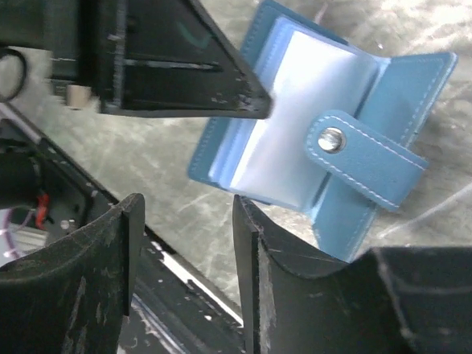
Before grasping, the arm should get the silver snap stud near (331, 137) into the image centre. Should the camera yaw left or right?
right

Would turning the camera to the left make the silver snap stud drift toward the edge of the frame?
yes

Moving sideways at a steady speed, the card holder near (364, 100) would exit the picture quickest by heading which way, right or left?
right

